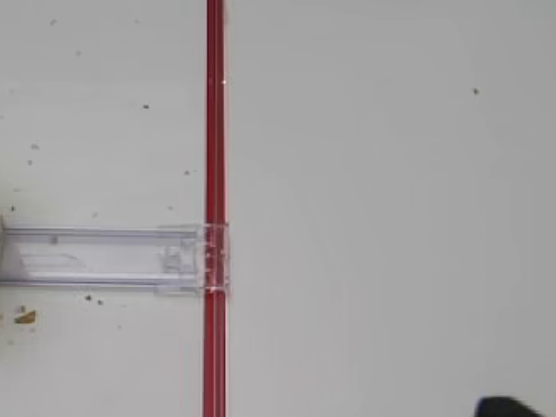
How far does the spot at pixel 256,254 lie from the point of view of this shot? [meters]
0.413

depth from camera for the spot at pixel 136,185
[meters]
0.434

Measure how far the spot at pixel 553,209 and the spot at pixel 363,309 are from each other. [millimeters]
124

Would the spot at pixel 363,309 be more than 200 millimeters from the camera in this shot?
yes

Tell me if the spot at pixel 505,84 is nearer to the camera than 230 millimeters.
no

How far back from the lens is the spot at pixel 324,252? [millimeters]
418

